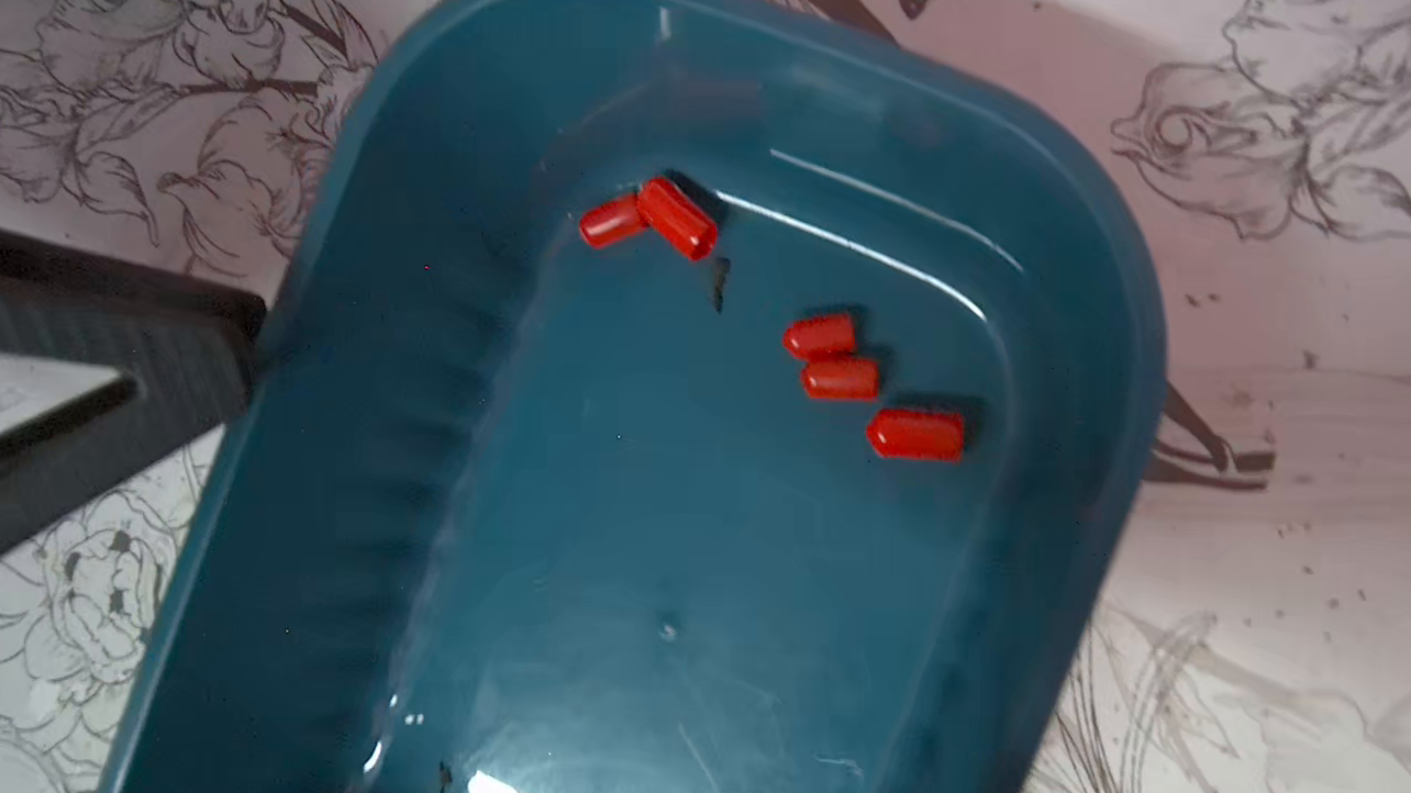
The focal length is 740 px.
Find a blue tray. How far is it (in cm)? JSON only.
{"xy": [576, 625], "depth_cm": 20.3}
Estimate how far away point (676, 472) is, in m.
0.20
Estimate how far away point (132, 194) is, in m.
0.23
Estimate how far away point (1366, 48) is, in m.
0.18
